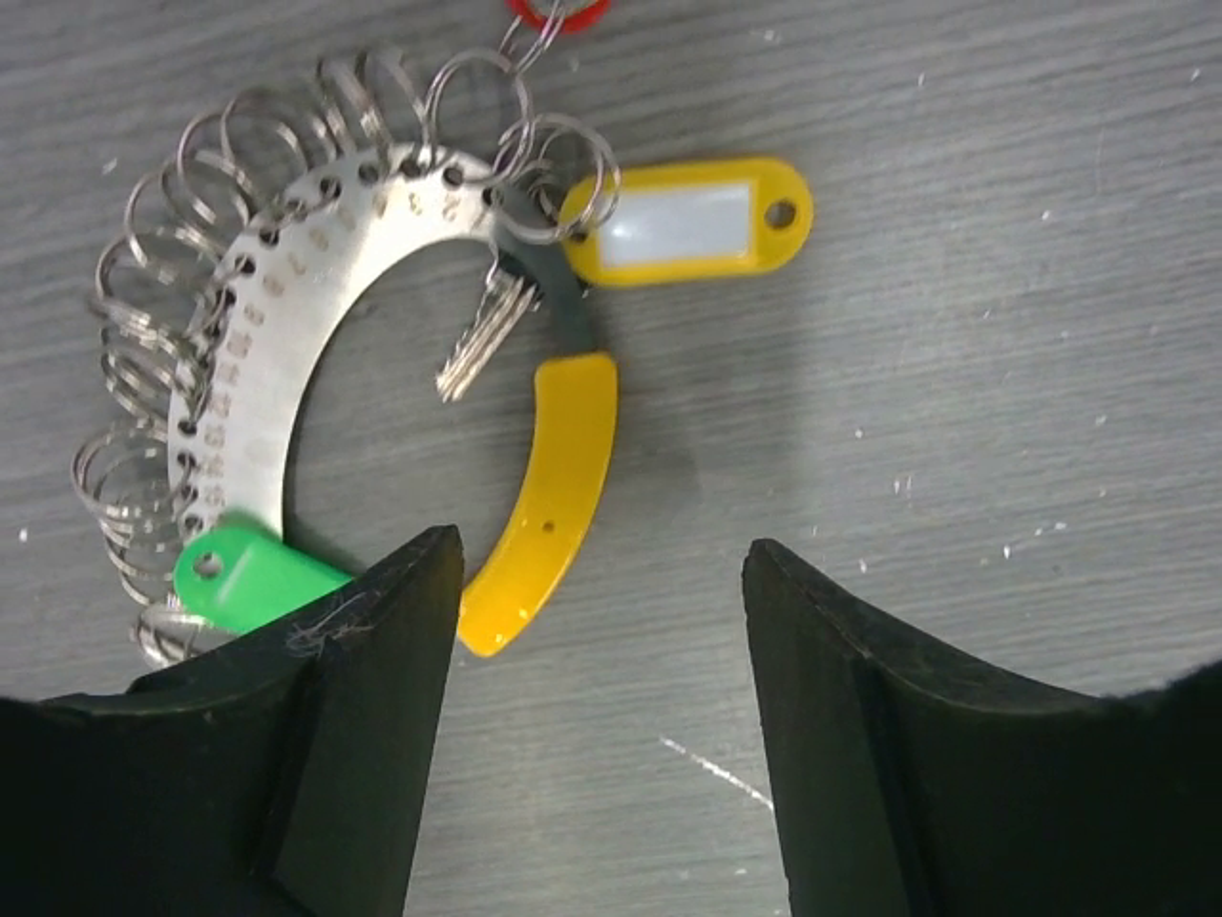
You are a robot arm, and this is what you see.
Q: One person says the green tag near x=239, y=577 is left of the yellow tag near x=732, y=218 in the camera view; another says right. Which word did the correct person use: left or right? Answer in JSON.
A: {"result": "left"}
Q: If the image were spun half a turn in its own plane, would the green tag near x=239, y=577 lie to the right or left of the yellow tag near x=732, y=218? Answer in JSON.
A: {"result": "right"}
